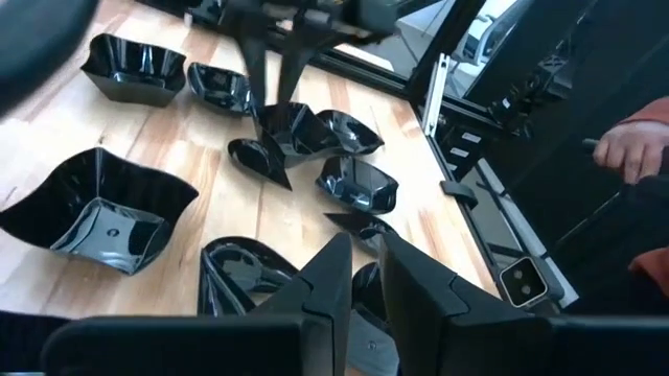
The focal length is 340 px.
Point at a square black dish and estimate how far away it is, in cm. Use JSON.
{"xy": [100, 213], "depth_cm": 25.4}
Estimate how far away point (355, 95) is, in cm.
59.5
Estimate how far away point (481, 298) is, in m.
0.06
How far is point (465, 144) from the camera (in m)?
0.74
